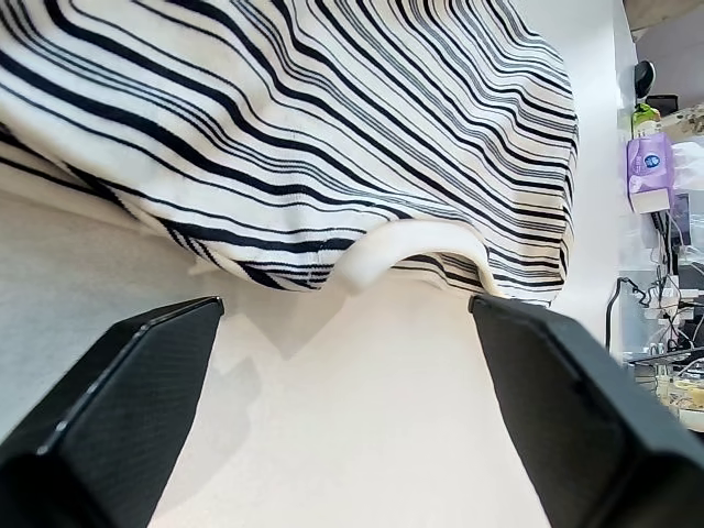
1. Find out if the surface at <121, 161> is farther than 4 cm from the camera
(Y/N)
Y
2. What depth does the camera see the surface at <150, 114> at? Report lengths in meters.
0.084 m
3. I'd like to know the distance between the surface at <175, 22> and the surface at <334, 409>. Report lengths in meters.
0.131 m
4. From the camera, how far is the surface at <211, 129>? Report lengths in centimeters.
9.5 cm
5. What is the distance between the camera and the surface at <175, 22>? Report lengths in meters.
0.089 m
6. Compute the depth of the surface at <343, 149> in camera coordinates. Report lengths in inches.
5.2 in
